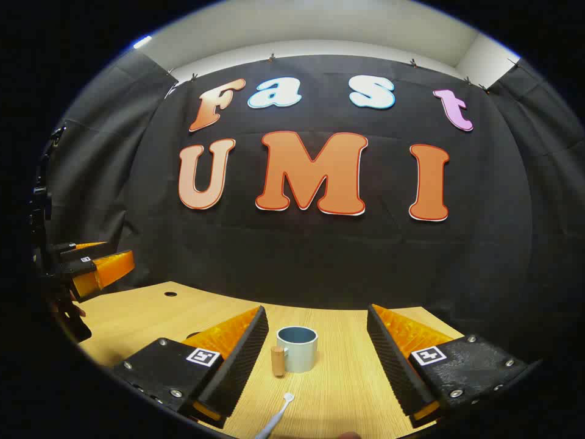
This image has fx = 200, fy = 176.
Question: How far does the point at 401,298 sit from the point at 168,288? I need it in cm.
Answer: 92.3 centimetres

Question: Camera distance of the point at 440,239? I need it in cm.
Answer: 51.1 centimetres

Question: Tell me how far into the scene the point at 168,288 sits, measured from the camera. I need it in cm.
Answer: 66.8 centimetres

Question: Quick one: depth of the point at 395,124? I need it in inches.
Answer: 21.5 inches

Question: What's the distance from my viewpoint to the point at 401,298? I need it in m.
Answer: 0.552 metres

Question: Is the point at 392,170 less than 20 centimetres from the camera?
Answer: no

